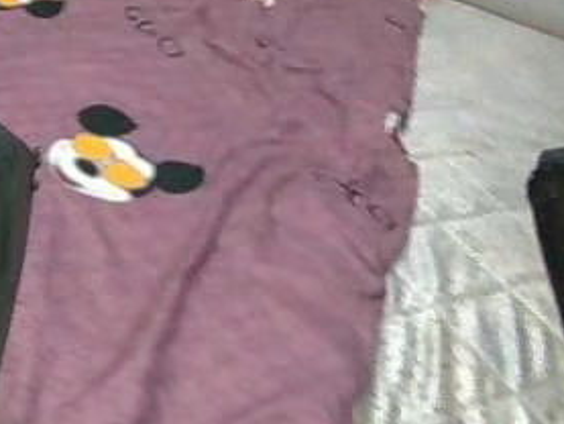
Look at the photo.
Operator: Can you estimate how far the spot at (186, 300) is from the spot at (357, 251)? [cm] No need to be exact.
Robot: Around 17 centimeters
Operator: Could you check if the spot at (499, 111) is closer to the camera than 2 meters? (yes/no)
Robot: Yes
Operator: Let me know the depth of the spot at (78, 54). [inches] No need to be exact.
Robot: Around 32 inches
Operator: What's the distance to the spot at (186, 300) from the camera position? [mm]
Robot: Around 591 millimeters
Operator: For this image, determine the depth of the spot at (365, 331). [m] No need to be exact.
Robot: Around 0.63 meters
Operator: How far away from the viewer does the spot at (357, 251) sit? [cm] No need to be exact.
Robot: Around 70 centimeters
